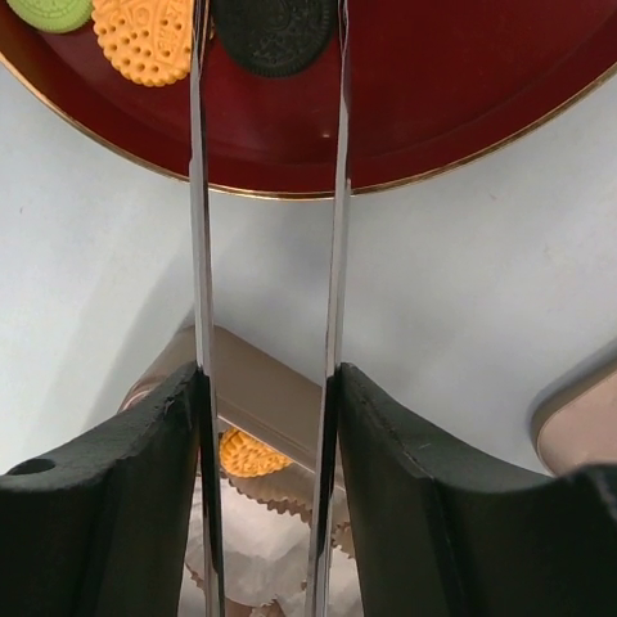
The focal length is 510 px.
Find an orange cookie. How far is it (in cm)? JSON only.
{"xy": [143, 35], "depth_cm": 19.1}
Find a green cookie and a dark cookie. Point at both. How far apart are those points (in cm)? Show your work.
Green cookie: at (49, 22), depth ≈ 19.8 cm
Dark cookie: at (274, 37), depth ≈ 18.0 cm
Offset in the image plane ≈ 9.1 cm
Depth offset = 19.8 − 18.0 = 1.8 cm
Straight-line distance = √(offset in the image plane² + depth offset²) = √(9.1² + 1.8²) = 9.3 cm
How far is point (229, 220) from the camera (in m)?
0.227
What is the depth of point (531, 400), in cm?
23.3
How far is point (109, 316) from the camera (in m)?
0.255
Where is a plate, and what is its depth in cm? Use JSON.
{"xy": [454, 77], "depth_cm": 18.7}
